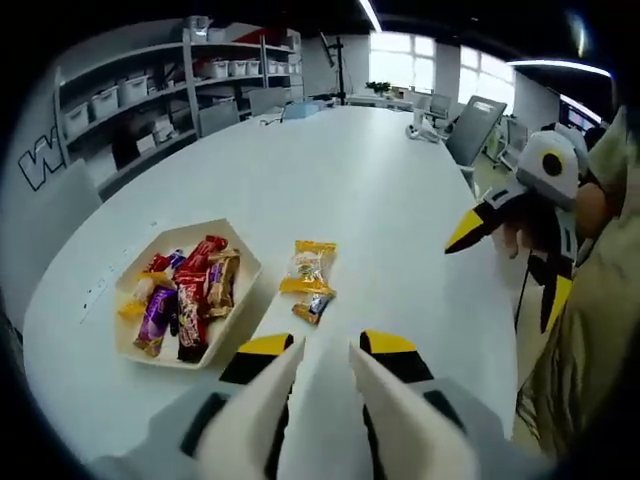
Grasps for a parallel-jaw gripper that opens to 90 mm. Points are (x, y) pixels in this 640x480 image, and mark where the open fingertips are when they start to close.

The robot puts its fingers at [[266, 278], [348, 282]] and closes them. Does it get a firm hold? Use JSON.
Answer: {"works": false, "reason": "blocked"}

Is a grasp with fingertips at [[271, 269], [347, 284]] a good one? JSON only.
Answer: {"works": false, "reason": "blocked"}

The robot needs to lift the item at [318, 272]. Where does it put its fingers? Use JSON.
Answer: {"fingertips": [[278, 258], [346, 273]]}

